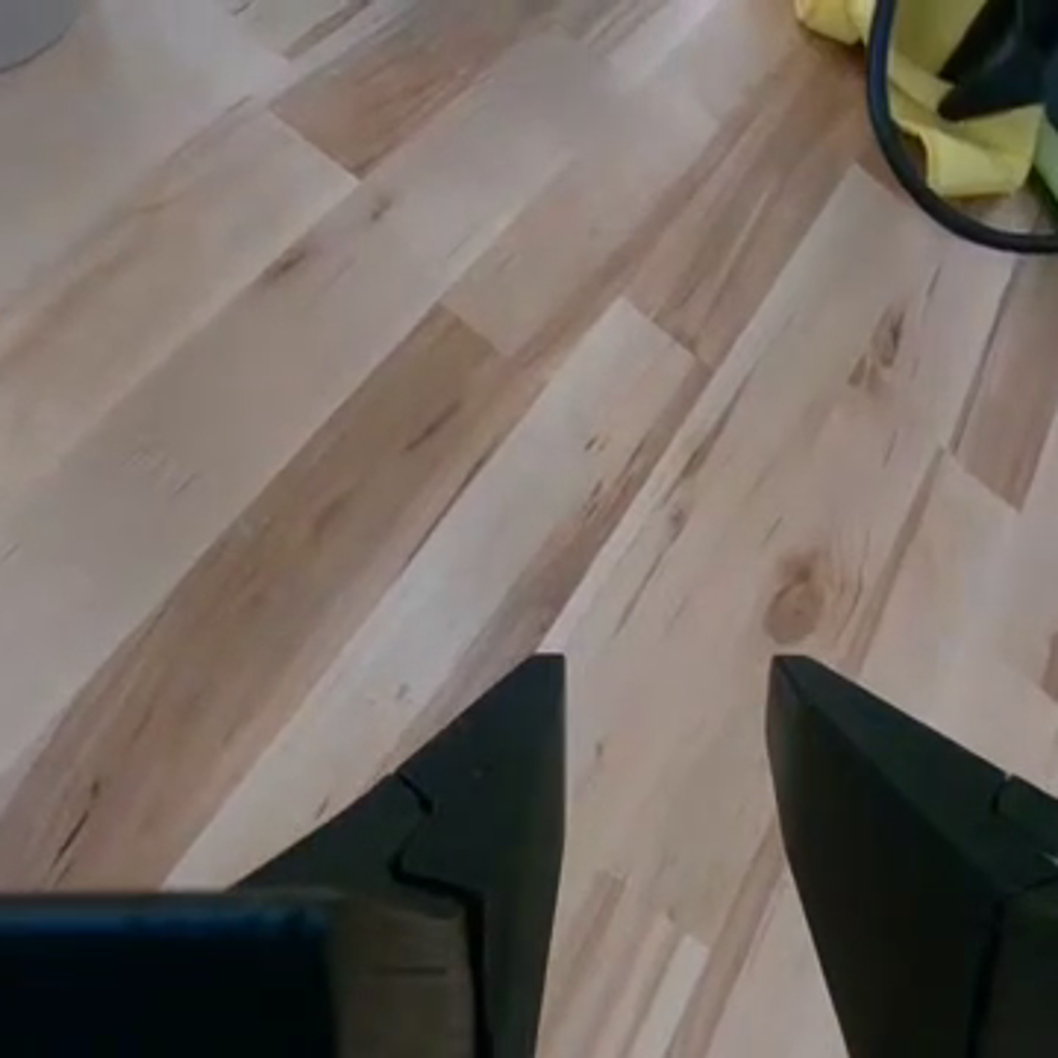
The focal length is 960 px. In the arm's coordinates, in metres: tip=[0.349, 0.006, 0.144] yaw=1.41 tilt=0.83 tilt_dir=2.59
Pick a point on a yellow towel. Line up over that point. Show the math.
Yellow towel: pixel (983, 148)
Where the gripper would land: (398, 836)
Offset right in the image ≈ 0.231 m
Offset up in the image ≈ 0.301 m
Image right, in the arm's axes = (cos(yaw), sin(yaw)) = (cos(1.41), sin(1.41)) = (0.160, 0.987)
Image up, in the arm's axes = (-sin(yaw), cos(yaw)) = (-0.987, 0.160)
Move = offset right × image right + offset up × image up = 0.231 × (0.160, 0.987) + 0.301 × (-0.987, 0.160) = (-0.260, 0.276) m
Goal = tip + move = (0.349, 0.006) + (-0.260, 0.276) = (0.089, 0.282) m
Distance to move = √((-0.260)² + 0.276²) = 0.379 m
Lined up to begin with (within 0.02 m)? 0.379 ≥ 0.02, so no
